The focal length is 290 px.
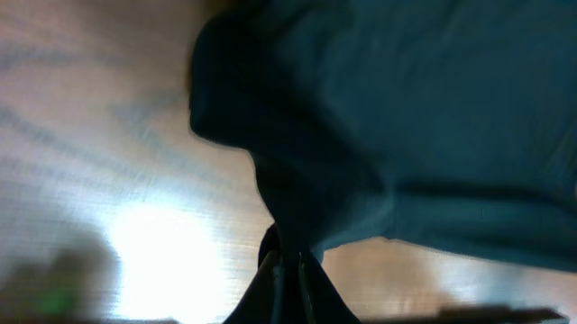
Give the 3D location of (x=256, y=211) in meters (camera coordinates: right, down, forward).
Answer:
(-0.029, 0.041, 0.247)

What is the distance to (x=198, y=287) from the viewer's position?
236 mm

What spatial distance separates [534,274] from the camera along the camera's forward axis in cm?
44.9

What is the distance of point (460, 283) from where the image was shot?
37.6 centimetres

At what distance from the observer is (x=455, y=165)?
1.012 feet

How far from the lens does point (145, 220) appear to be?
21.3 centimetres

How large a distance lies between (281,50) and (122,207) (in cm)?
16.7

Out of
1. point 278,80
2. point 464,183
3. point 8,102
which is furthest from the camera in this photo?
point 464,183

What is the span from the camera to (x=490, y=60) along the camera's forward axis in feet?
0.966

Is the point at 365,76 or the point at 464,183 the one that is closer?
the point at 365,76

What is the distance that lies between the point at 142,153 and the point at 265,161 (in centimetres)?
9.0

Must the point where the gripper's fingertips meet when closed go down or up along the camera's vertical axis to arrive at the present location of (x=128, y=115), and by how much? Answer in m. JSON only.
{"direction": "up", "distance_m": 0.066}

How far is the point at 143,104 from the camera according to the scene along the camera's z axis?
0.661 ft

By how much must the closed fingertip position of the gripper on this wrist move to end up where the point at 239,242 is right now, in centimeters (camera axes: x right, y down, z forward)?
(-4.2, 3.3, 14.9)

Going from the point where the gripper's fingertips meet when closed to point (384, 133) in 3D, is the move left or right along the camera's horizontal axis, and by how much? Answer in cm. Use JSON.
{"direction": "right", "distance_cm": 9.1}

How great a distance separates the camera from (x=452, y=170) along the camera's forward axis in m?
0.308

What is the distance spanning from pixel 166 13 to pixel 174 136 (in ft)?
0.275

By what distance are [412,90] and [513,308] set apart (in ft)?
1.311

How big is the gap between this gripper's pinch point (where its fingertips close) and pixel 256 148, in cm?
14.8

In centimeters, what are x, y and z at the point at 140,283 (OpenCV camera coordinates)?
(-11.3, 9.1, 21.8)

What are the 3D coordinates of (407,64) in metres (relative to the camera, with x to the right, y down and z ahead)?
(0.109, -0.092, 0.272)

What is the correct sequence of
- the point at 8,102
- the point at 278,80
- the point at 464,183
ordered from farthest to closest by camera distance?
the point at 464,183, the point at 278,80, the point at 8,102

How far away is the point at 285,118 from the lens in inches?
9.78

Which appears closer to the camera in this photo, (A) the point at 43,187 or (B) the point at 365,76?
(A) the point at 43,187

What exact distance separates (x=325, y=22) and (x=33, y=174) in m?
0.233

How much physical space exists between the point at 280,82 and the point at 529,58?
27.0 centimetres

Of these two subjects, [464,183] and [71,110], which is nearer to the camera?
[71,110]
